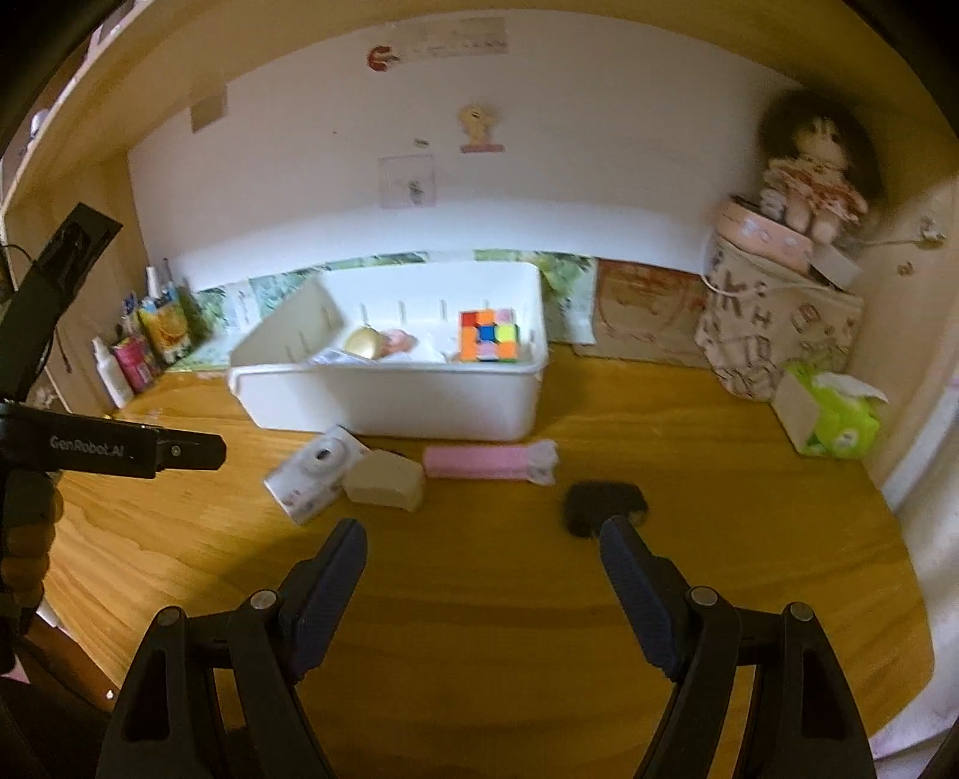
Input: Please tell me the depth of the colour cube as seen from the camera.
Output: ~0.350 m
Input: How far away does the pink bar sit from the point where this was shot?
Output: ~0.282 m
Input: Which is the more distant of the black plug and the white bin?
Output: the white bin
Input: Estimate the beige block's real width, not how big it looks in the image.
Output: ~0.044 m
